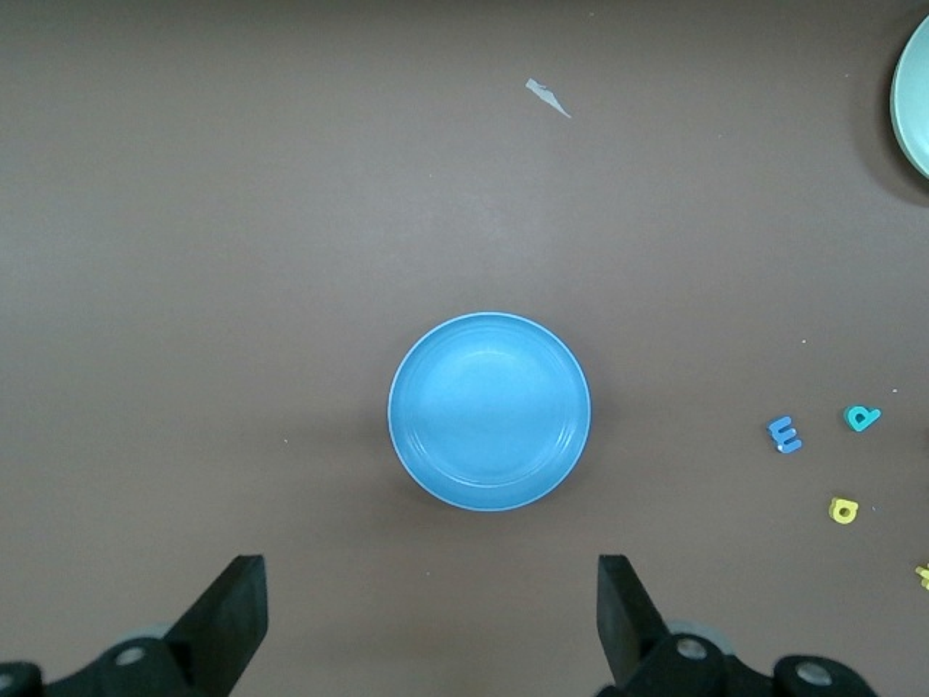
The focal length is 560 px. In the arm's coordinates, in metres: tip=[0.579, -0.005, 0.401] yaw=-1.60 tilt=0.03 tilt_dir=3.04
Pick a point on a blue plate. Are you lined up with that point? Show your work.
Blue plate: at (491, 411)
Where the gripper would land: (460, 368)
Error right in the picture ≈ 0.031 m
Error up in the picture ≈ -0.044 m
Picture right, in the arm's axes = (cos(yaw), sin(yaw)) = (cos(-1.60), sin(-1.60)) = (-0.029, -1.000)
Picture up, in the arm's axes = (-sin(yaw), cos(yaw)) = (1.000, -0.029)
Move = error right * picture right + error up * picture up = 0.031 * (-0.029, -1.000) + (-0.044) * (1.000, -0.029) = (-0.045, -0.030) m
New position = tip + move = (0.579, -0.005) + (-0.045, -0.030) = (0.534, -0.035) m
Length of the move = sqrt((-0.045)^2 + (-0.030)^2) = 0.054 m
Lined up (within 0.02 m)? 0.054 >= 0.02, so no
